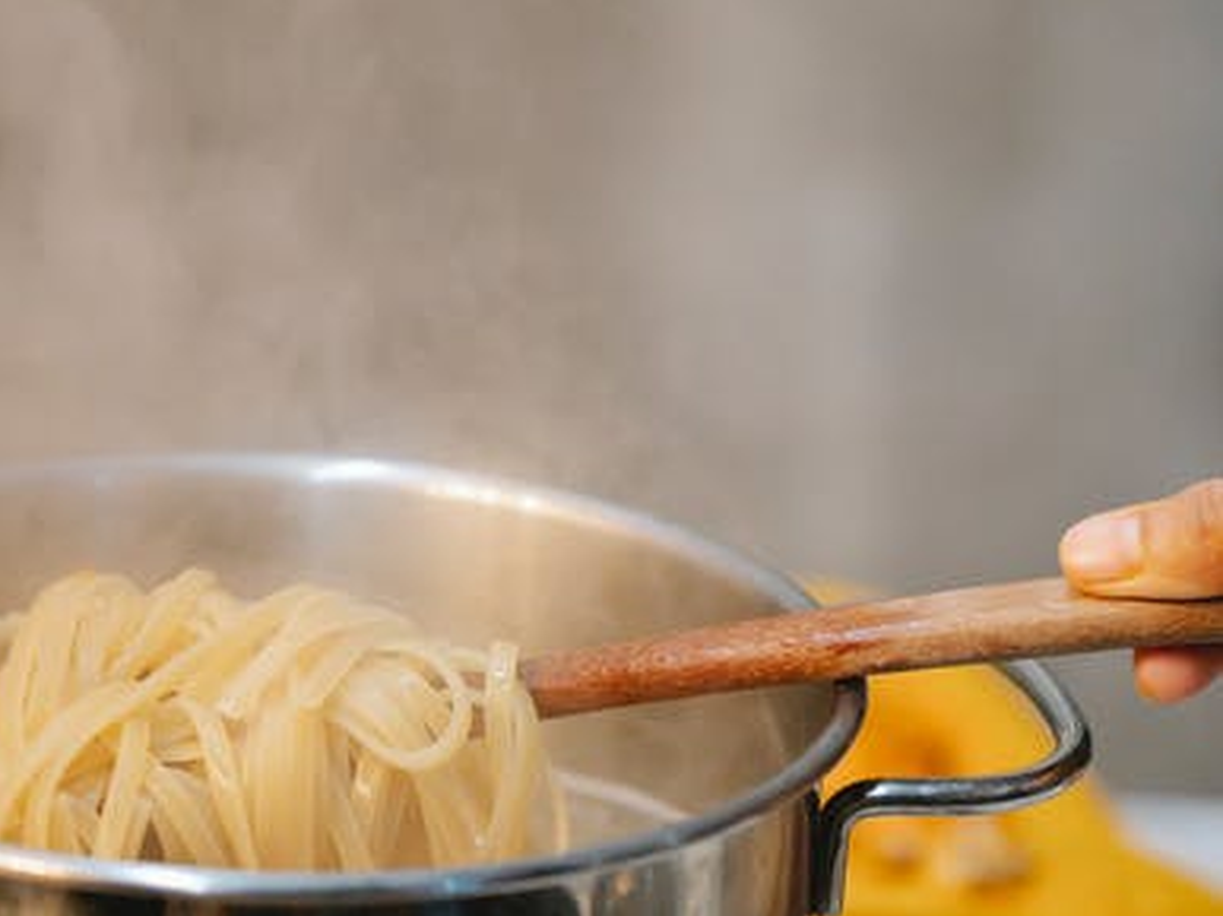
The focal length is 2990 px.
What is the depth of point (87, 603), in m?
0.597
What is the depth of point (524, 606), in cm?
62.7
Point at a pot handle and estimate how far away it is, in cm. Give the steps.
Location: (952, 787)
Edge pixels: (812, 863), (1082, 717)
Span in pixels = √((1082 - 812)² + (863 - 717)²) = 307 px
Actual span ≈ 5.3 cm
Distance = focal length × actual span / span in pixels = 2990 × 5.3 / 307 = 51.6 cm
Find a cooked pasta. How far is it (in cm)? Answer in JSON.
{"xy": [198, 727], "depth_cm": 57.0}
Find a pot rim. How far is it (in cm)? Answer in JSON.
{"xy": [236, 879], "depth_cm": 44.5}
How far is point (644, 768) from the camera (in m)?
0.650
